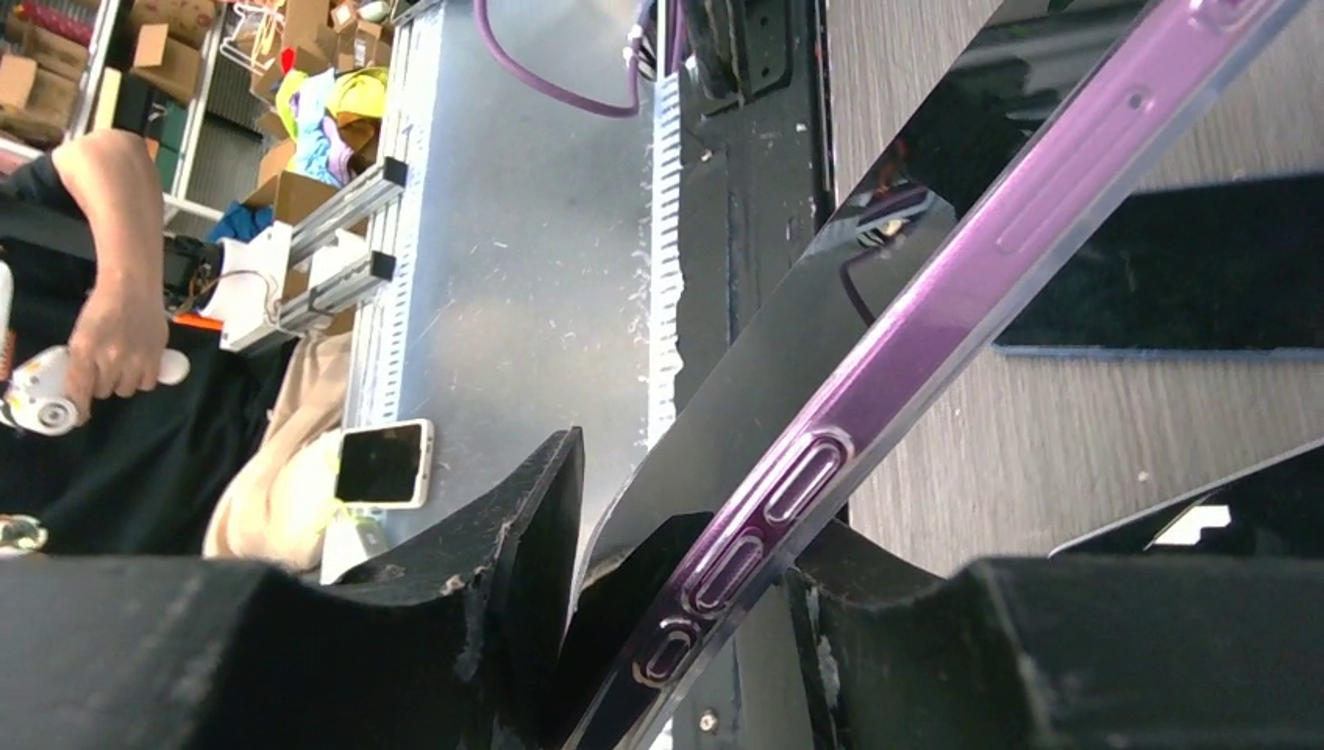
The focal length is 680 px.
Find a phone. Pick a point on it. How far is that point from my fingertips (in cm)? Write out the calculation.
Where the fingertips would meet: pixel (651, 453), depth: about 14.9 cm
Phone: pixel (383, 472), depth: about 63.5 cm
Ahead = object depth - fingertip depth = 63.5 - 14.9 = 48.6 cm
Right of the fingertips: about -26.3 cm
Down from the fingertips: about 7.3 cm
Straight-line distance = sqrt(ahead^2 + right^2 + down^2) = sqrt(48.6^2 + (-26.3)^2 + 7.3^2) = 55.7 cm
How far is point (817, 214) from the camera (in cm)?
39.8
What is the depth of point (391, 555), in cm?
8.3
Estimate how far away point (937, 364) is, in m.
0.08
